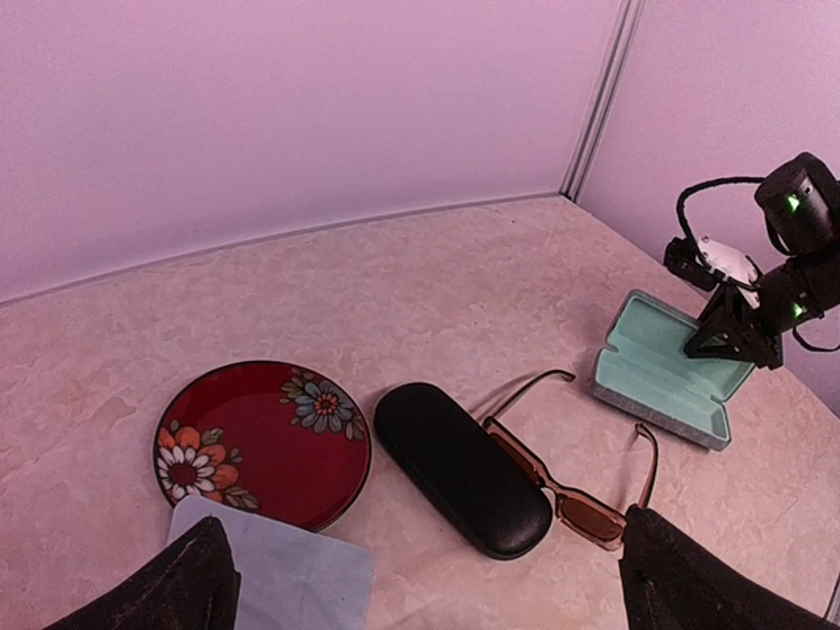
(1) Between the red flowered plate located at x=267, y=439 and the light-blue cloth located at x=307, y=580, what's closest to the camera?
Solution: light-blue cloth
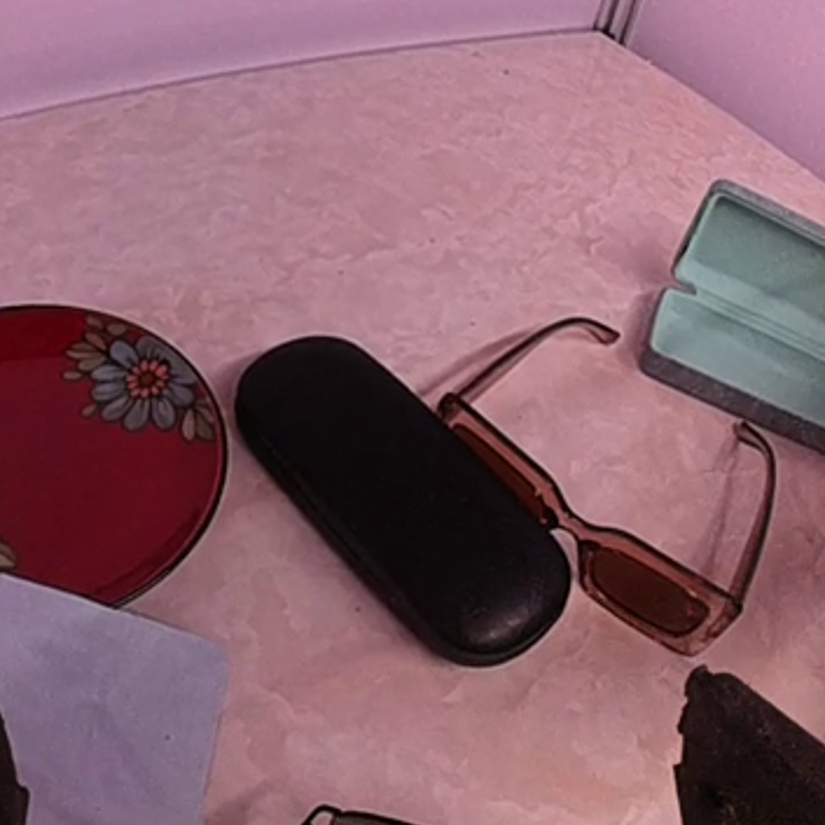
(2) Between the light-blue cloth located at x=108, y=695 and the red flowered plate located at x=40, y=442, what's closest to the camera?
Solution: light-blue cloth
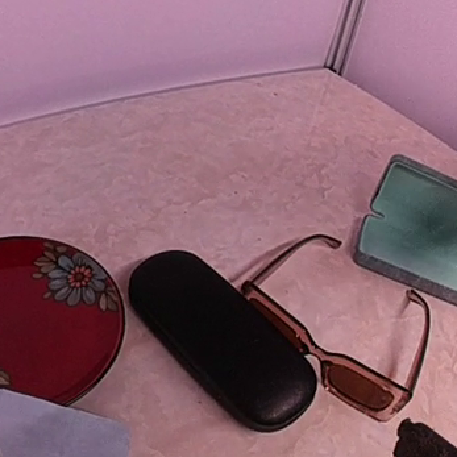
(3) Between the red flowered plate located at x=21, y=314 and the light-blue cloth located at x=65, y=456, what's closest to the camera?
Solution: light-blue cloth
